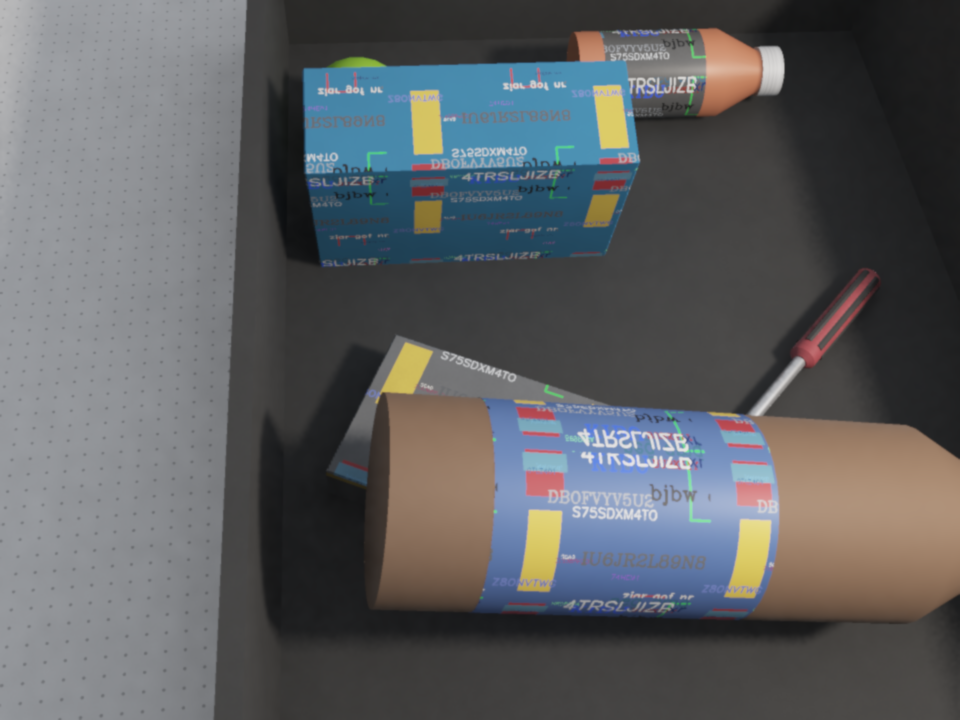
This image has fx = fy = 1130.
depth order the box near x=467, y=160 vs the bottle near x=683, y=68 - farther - the bottle
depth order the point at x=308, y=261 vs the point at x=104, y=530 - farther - the point at x=308, y=261
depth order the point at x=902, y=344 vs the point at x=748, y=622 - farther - the point at x=902, y=344
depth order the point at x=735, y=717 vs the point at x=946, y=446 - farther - the point at x=946, y=446
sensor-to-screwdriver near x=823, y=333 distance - 611 millimeters
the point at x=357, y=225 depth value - 597 millimeters
